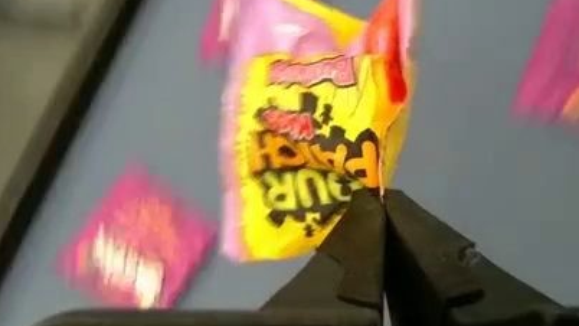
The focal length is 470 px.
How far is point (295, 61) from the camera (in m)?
0.121
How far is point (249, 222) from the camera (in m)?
0.117
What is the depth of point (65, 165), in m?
0.322
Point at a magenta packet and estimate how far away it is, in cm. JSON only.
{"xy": [133, 258], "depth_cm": 26.9}
